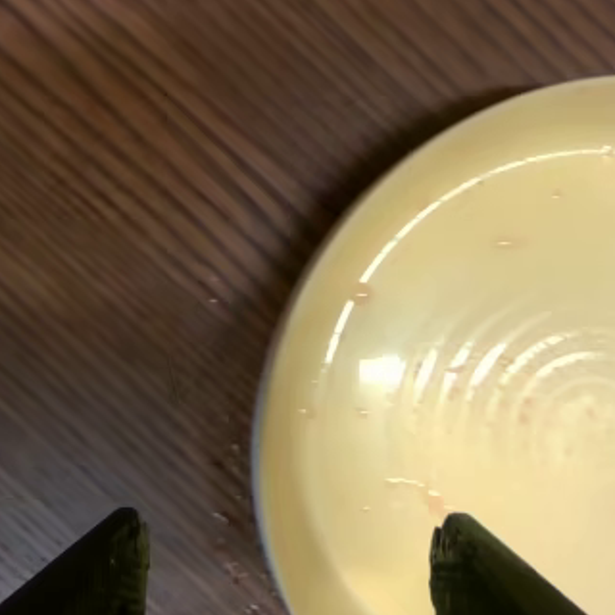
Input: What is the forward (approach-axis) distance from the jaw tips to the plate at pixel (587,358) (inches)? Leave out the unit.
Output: 3.5
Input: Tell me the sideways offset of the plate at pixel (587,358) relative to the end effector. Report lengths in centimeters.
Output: right: 8.7
